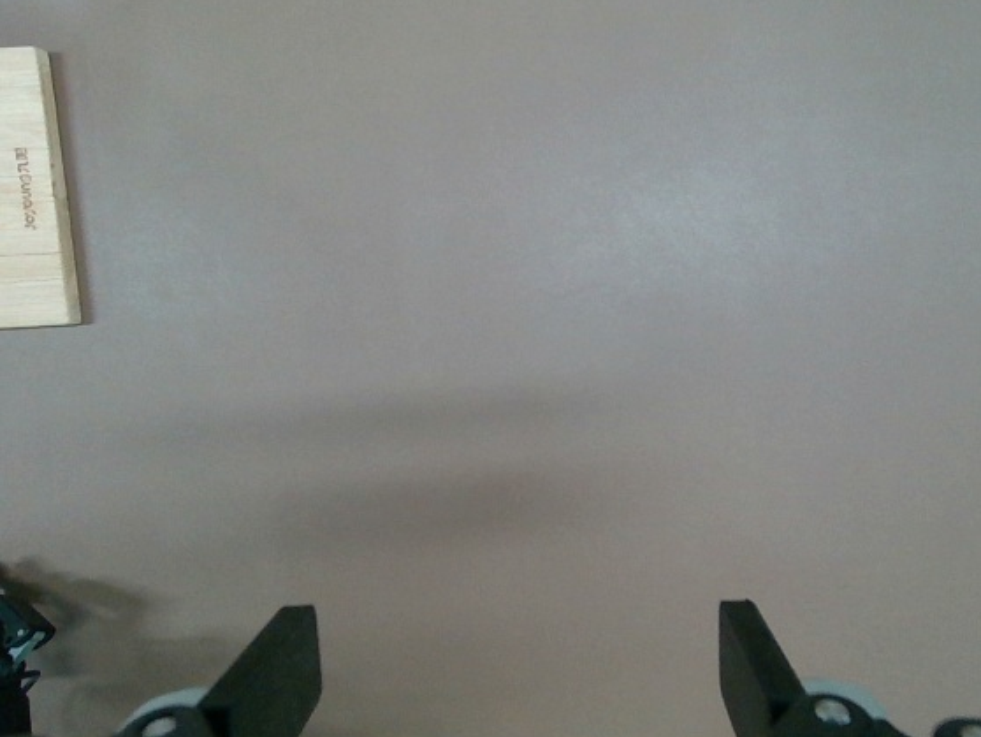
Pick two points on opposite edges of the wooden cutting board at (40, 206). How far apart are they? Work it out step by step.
Actual span ≈ 23.9 cm
Edges: (40, 50), (40, 326)
Span in pixels = 326 − 50 = 276 px
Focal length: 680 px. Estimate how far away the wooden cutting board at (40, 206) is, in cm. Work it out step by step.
Distance = focal length × actual span ÷ span in pixels = 680 × 23.9 ÷ 276 = 58.9 cm
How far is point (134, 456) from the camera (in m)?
0.625
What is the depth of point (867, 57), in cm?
57.1
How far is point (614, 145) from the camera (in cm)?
58.5
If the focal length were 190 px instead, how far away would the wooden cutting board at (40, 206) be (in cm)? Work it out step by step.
Distance = focal length × actual span ÷ span in pixels = 190 × 23.9 ÷ 276 = 16.5 cm
